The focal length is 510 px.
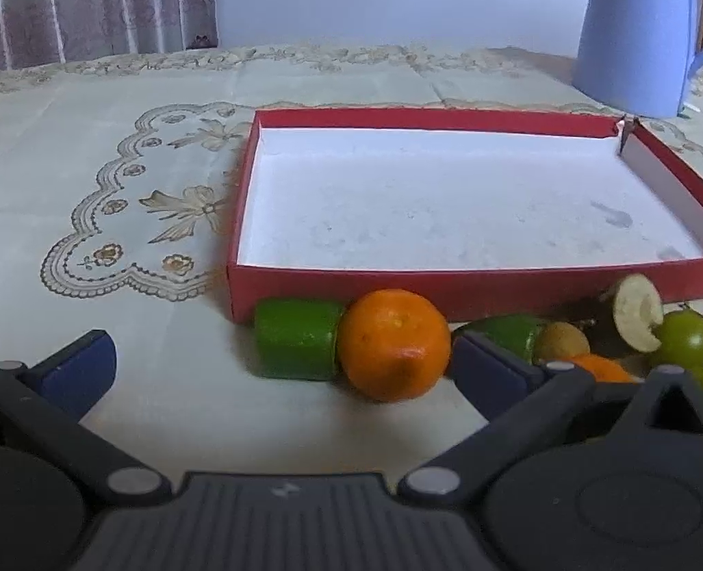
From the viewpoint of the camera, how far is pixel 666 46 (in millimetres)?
462

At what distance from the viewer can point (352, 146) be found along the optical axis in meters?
0.378

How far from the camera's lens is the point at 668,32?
17.84 inches

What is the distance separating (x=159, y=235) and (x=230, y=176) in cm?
8.0

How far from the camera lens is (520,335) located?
0.199 metres

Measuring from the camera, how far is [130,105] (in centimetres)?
45.1

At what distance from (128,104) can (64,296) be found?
29.8 centimetres

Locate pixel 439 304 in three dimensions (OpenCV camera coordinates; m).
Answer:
(0.039, 0.009, 0.226)

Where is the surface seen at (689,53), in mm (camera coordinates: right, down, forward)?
(419, -253, 467)

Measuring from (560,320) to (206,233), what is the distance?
0.199 meters

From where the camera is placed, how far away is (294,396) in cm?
20.4

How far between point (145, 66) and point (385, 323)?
52.6 centimetres

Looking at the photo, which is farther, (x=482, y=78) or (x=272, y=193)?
(x=482, y=78)

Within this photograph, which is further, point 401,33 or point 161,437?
point 401,33

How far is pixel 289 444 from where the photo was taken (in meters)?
0.186

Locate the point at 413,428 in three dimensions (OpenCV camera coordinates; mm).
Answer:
(25, 56, 195)

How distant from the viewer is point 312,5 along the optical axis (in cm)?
114.7

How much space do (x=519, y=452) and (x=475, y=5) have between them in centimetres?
121.1

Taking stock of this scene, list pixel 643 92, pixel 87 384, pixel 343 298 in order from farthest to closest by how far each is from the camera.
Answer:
1. pixel 643 92
2. pixel 343 298
3. pixel 87 384

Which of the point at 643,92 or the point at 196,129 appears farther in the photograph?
the point at 643,92

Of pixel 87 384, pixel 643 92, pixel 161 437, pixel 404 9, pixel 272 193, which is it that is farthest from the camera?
pixel 404 9

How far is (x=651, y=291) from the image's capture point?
0.204 metres

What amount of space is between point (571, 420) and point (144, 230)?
0.867 feet
